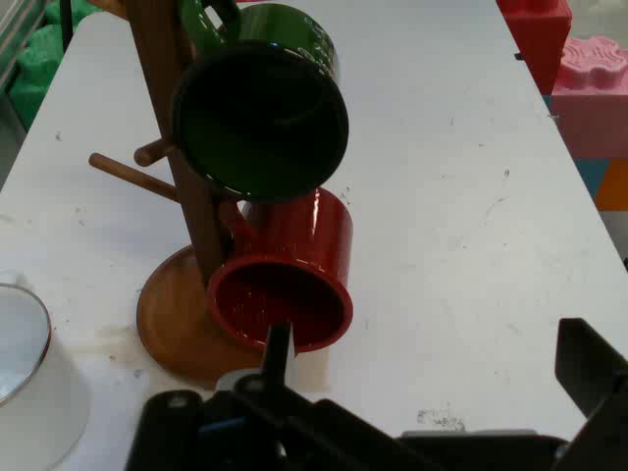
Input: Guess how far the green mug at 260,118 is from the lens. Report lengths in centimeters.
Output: 37.7 centimeters
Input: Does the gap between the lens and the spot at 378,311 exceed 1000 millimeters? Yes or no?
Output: No
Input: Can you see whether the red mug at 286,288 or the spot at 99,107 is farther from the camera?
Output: The spot at 99,107
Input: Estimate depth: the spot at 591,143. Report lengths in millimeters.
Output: 1179 millimeters
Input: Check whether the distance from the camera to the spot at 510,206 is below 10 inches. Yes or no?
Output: No
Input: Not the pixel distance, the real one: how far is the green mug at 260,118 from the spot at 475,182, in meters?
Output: 0.297 meters
